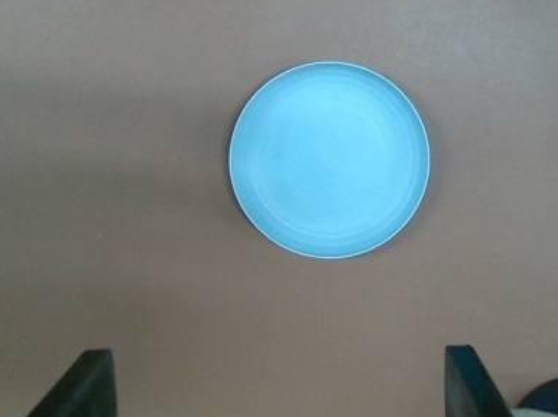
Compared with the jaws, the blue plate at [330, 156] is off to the right.
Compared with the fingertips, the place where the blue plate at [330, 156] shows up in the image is higher.
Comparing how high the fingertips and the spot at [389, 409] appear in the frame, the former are higher.
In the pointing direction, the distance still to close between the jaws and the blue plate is 41.2 cm.
